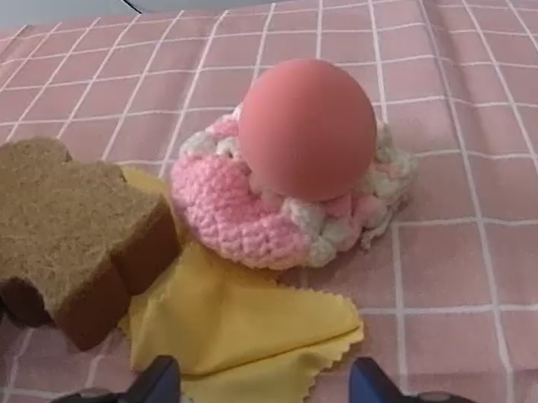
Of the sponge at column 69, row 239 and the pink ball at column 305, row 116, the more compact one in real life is the pink ball.
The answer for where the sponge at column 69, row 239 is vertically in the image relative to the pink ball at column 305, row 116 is down.
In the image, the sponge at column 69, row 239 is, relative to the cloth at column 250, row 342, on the left.
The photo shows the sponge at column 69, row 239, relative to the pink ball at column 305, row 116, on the left.
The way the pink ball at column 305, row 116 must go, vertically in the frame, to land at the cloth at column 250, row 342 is down.
